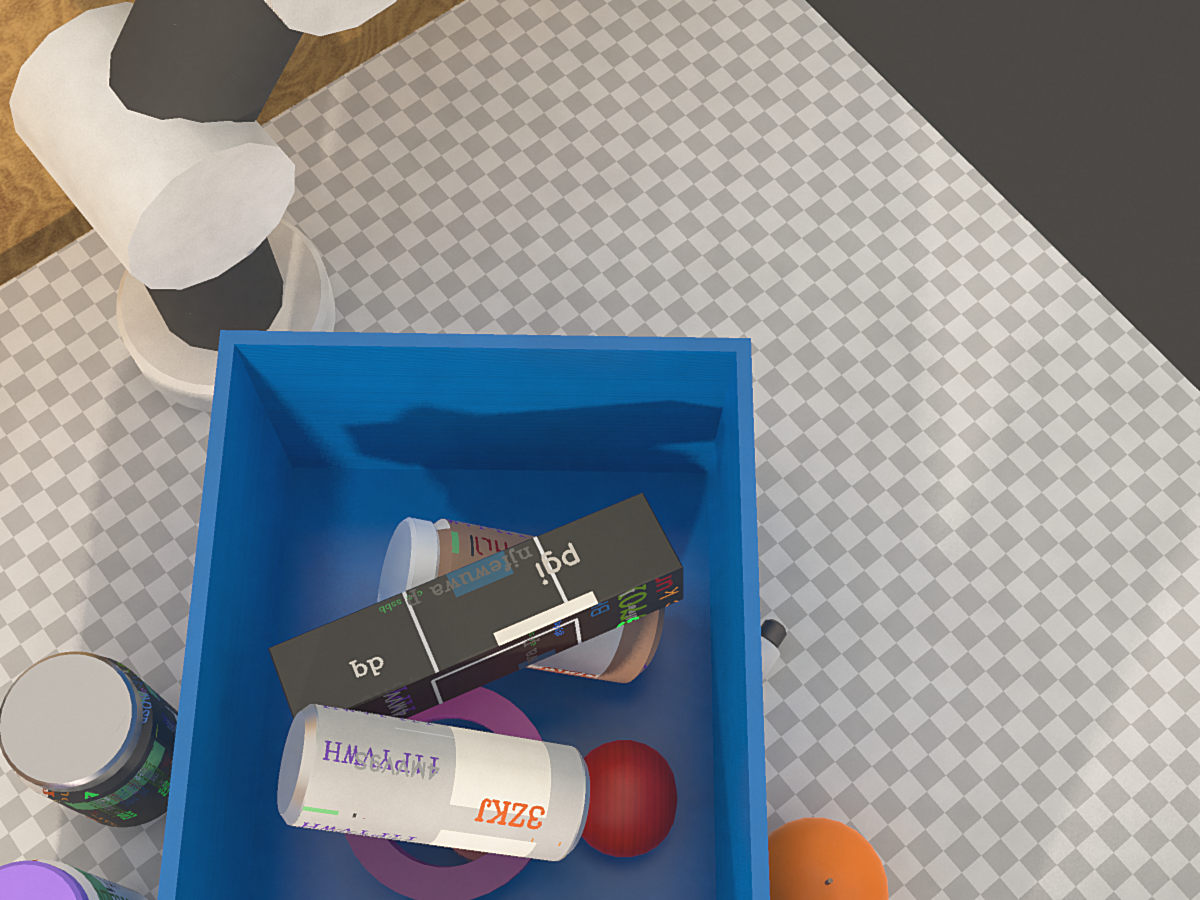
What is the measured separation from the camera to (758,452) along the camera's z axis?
907mm

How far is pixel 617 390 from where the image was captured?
787 millimetres

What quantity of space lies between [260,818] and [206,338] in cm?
27.2

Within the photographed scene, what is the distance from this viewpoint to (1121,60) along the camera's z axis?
215.8cm

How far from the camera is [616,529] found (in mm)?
739

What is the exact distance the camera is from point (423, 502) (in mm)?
887

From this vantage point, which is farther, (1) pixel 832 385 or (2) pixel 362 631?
(1) pixel 832 385

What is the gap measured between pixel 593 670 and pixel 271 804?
0.191m

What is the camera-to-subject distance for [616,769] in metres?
0.775

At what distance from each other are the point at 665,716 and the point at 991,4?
164.8 centimetres

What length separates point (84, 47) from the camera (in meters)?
0.719

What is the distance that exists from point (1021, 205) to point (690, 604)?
54.06 inches

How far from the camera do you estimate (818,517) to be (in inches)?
35.12

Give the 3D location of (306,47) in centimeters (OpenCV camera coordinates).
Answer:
(-19.6, -26.8, 101.0)

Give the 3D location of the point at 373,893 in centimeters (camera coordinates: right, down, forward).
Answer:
(-12.0, 23.6, 80.5)

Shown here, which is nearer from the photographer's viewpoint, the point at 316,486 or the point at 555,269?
the point at 316,486

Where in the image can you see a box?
[486,617]

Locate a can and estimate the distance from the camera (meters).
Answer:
(432, 784), 0.664 meters

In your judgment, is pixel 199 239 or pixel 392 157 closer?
pixel 199 239
